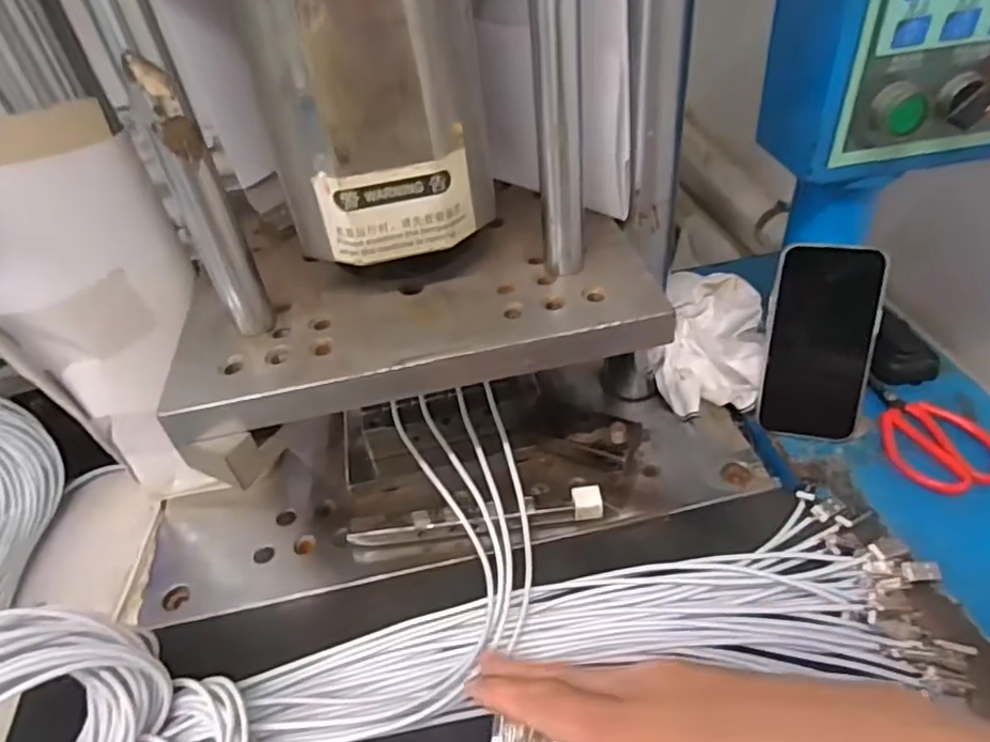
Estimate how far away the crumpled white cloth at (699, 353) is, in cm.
56.7
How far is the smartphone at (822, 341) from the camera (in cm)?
48.7
